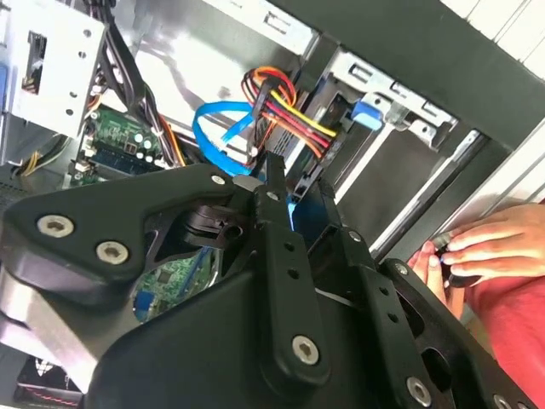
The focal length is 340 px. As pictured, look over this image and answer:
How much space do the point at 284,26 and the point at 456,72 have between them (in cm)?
8.7

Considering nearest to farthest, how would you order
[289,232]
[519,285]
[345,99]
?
[289,232], [345,99], [519,285]

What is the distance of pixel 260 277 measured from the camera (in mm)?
81

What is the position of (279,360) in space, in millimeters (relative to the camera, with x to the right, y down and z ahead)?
(2, 27, 58)

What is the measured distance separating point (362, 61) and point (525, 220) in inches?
14.59

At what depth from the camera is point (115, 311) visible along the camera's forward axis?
6.8 cm

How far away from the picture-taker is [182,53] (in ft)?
1.01

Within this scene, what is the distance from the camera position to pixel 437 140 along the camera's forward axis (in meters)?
0.20

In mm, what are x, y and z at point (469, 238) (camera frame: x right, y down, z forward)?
(248, 44, 419)

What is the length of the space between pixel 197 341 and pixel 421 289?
7.8 cm

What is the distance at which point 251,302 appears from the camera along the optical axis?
0.253 ft

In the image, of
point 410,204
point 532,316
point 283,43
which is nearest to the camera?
point 283,43

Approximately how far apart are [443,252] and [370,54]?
14.63 inches

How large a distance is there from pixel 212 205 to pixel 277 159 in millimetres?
55

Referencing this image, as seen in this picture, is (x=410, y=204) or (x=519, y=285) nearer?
(x=410, y=204)

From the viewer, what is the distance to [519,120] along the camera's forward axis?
0.18 metres

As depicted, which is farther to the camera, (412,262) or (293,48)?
(412,262)

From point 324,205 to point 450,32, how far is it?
10.2 centimetres

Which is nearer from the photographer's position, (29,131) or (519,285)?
(29,131)

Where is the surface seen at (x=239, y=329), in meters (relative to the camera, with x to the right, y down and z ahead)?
(-0.006, 0.026, 0.069)

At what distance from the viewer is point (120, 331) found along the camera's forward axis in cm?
6.5

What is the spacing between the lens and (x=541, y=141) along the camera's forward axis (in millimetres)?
395

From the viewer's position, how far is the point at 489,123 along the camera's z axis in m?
0.18
